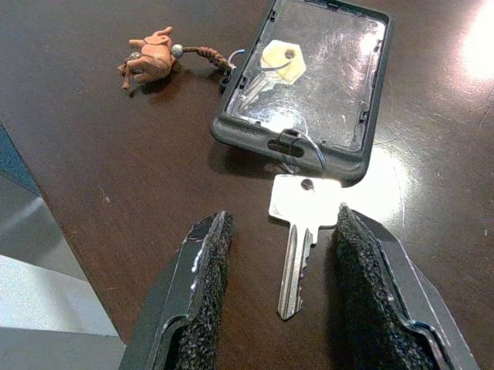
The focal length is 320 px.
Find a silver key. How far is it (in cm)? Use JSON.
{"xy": [306, 202], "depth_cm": 12.1}
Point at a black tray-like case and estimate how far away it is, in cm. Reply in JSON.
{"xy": [329, 104], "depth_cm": 13.6}
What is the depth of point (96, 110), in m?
0.16
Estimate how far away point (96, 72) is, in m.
0.17
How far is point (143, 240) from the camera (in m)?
0.12
